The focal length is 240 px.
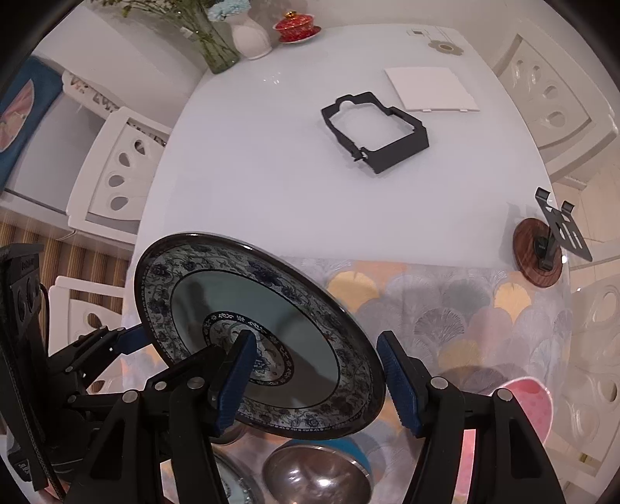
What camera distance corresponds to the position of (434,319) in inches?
8.89

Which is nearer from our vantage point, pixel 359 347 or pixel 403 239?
pixel 359 347

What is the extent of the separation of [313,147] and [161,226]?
1.011 feet

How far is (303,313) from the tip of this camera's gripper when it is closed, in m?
0.03

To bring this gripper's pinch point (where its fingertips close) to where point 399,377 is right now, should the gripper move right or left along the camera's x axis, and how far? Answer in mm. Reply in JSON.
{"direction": "right", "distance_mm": 35}

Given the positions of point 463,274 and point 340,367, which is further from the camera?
point 463,274

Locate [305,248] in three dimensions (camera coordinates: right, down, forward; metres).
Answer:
(-0.006, -0.025, 0.284)

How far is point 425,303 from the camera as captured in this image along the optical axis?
0.760ft

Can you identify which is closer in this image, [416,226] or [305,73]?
[416,226]

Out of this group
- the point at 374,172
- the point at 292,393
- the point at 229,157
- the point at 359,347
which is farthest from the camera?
the point at 229,157

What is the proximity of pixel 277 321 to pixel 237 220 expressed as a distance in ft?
0.80

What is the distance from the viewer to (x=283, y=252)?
0.29 metres

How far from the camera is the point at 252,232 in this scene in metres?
0.31

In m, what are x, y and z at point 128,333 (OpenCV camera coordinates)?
(-0.122, 0.043, 0.121)

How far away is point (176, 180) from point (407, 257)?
435 millimetres

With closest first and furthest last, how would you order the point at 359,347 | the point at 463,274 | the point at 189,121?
the point at 359,347 < the point at 463,274 < the point at 189,121

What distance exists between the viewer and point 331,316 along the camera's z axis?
10.2 centimetres

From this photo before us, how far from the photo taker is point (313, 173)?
1.011ft

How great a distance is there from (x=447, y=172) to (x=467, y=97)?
0.637ft

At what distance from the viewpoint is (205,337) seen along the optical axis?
0.460 feet

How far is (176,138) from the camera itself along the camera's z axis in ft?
1.44

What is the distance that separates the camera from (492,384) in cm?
18.3

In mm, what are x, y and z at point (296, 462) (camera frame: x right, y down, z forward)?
(-15, 217, 203)

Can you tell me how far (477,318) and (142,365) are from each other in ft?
1.72

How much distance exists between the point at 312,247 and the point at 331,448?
0.722 ft

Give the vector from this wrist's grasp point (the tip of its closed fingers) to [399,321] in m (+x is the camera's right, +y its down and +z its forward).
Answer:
(0.094, 0.018, 0.108)

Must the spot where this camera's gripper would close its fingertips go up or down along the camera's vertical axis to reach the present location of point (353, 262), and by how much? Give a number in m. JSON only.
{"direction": "up", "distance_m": 0.044}
